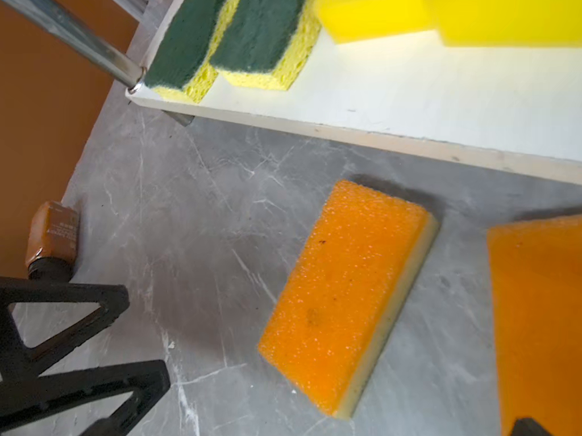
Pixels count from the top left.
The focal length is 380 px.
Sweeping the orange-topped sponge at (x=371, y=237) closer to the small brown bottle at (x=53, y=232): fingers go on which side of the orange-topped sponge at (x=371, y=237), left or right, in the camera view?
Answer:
Right
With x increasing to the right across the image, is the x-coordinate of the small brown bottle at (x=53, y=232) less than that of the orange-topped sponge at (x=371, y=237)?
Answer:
Yes
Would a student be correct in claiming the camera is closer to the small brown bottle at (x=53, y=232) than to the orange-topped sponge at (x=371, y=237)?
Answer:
No
